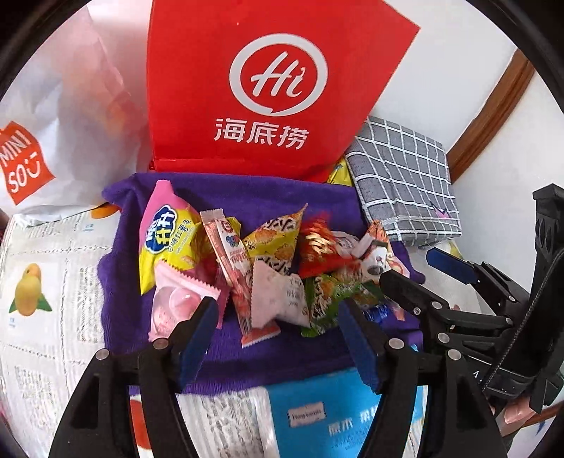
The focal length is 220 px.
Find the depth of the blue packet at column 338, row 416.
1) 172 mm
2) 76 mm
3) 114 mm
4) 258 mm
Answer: 3) 114 mm
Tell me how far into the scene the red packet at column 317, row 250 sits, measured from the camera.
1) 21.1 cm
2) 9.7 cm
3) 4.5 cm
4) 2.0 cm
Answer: 1) 21.1 cm
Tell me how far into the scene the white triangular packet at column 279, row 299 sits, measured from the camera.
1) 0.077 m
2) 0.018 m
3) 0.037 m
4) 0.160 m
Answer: 4) 0.160 m
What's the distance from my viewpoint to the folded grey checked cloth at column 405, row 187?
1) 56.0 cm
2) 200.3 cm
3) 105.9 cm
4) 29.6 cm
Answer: 4) 29.6 cm
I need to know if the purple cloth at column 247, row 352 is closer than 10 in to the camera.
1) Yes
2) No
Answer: 1) Yes
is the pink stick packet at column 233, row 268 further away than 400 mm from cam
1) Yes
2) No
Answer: 2) No
